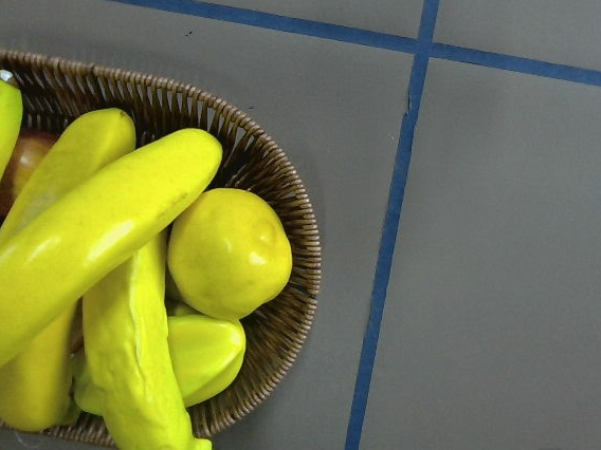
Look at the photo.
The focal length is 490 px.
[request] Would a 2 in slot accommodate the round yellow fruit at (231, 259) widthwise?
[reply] no
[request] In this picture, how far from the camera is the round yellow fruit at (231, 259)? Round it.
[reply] The camera is 26 cm from the round yellow fruit at (231, 259).
